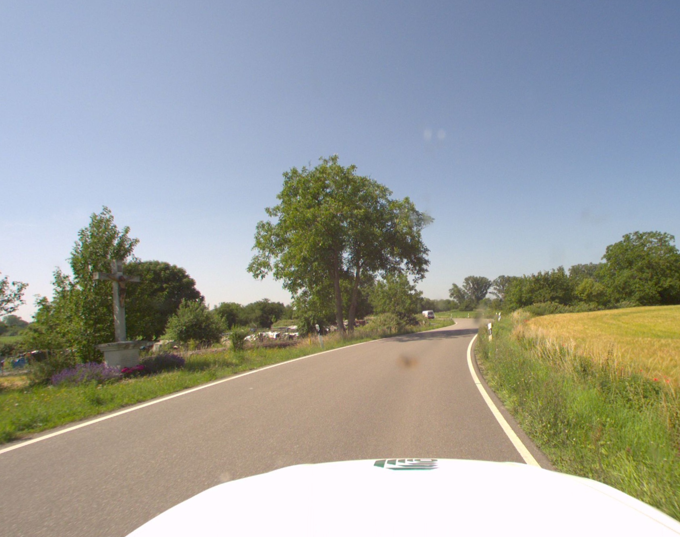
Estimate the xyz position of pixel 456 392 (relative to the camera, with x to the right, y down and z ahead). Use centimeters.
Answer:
(223, 234, 705)

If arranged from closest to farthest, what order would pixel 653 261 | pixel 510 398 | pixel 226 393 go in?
pixel 510 398
pixel 226 393
pixel 653 261

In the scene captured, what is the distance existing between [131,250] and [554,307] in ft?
159

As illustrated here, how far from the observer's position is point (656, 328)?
23373 millimetres

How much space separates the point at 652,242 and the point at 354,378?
7498 cm

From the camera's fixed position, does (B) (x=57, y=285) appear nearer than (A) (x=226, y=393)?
No

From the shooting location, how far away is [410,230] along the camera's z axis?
2591 centimetres

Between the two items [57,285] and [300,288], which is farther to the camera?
[300,288]

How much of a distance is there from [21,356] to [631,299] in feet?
249

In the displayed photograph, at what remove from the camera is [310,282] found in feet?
97.1

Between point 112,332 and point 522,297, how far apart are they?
5499 cm

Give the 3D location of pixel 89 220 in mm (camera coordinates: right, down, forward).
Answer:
(-8052, -1476, 14542)

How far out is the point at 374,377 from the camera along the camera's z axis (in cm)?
898

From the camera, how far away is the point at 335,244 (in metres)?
25.7

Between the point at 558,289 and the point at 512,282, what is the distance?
24.3 feet

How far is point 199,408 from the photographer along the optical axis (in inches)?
253

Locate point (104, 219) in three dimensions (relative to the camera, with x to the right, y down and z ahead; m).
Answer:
(-7.55, -1.49, 14.45)

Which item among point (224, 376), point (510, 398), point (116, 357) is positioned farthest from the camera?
point (116, 357)

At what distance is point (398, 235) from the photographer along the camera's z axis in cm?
2547

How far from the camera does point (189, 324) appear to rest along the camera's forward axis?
4092 cm

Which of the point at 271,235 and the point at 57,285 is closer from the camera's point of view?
the point at 57,285

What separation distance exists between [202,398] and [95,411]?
4.90 feet

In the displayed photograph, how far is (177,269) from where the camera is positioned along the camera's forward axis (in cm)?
6430
